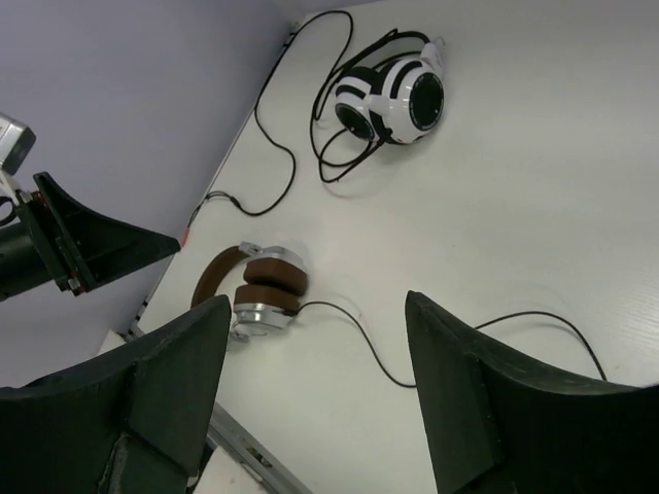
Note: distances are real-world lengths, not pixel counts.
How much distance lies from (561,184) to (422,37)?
28.5 centimetres

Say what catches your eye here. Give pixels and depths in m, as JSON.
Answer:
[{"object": "headphones", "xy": [268, 288], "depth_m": 0.488}]

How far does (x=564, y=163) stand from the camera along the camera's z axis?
16.09 inches

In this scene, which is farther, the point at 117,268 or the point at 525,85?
the point at 525,85

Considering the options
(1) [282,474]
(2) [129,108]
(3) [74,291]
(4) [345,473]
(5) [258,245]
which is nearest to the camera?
(3) [74,291]

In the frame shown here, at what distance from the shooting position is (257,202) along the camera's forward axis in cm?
67.2

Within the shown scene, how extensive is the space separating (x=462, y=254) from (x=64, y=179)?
62.8 centimetres

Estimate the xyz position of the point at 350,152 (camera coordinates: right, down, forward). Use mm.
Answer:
(28, -141, 593)

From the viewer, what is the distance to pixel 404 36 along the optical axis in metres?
0.579

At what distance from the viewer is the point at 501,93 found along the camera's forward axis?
0.484 metres

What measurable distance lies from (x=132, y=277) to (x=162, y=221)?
12.1 centimetres

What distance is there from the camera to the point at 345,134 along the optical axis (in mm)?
614

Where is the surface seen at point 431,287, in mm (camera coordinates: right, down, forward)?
(108, 41, 439)

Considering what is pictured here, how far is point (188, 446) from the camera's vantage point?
10.5 cm

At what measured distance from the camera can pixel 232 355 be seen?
0.570m

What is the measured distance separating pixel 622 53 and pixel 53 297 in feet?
2.872

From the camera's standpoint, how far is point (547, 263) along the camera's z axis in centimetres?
38.1

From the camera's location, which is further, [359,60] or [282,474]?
[359,60]
